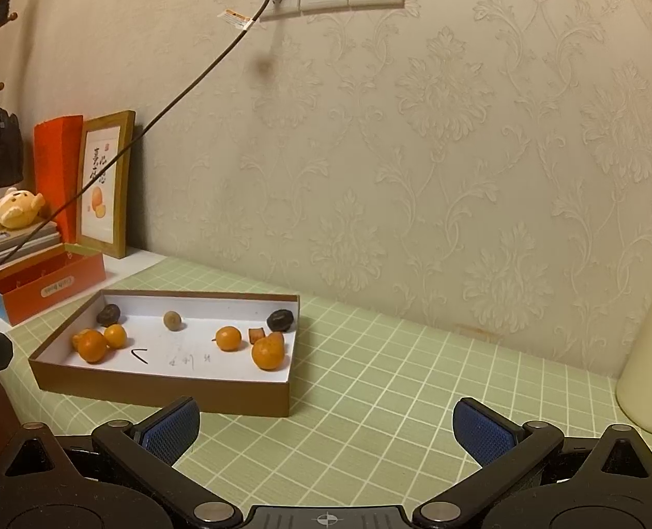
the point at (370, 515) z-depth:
2.1 inches
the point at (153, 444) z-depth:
3.5 inches
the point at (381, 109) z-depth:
21.3 inches
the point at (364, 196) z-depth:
23.4 inches
